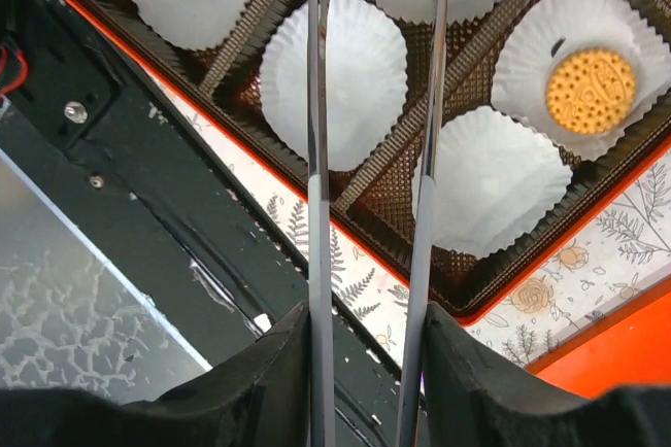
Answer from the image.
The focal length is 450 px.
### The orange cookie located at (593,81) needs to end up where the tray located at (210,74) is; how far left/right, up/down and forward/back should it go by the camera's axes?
22.0 cm to the left / 0.3 cm up / 0.2 cm back

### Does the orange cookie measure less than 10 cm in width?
yes

